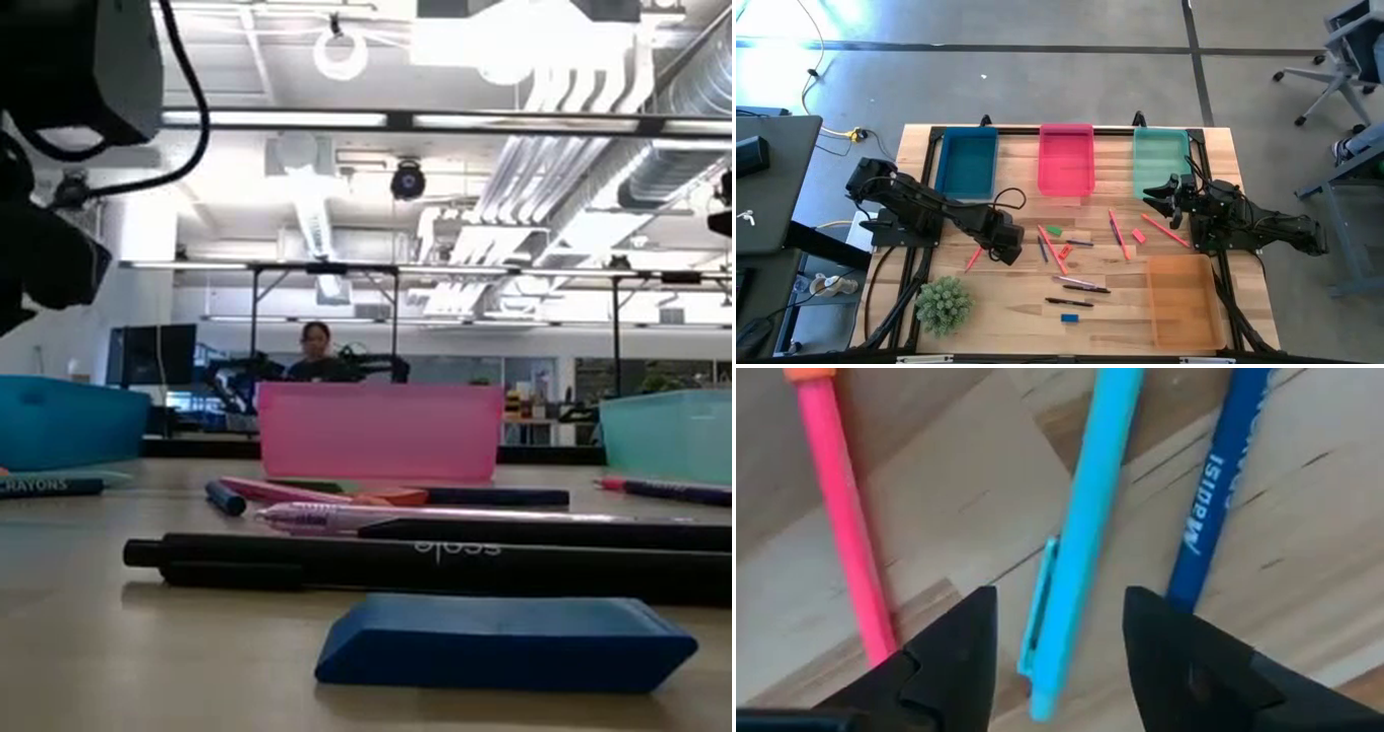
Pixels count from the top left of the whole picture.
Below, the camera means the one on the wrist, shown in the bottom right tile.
Quick one: fingertip distance to the dark blue crayon at column 1228, row 461?
(a) 1.9 inches
(b) 4.0 inches
(c) 0.9 inches
(a) 1.9 inches
Can you confirm the jaws are lined up with the light blue stick at column 1097, row 445 to within 0.7 inches?
(a) No
(b) Yes
(a) No
Measure how far the pink pencil at column 842, row 492 sits above or below the gripper's centerline in the wrist view.
(a) 1.0 inches up
(b) 1.0 inches down
(a) 1.0 inches up
how far left or right do the fingers have to go to be in line with the pink pencil at column 842, row 492
(a) 2.0 inches to the left
(b) 2.0 inches to the right
(a) 2.0 inches to the left
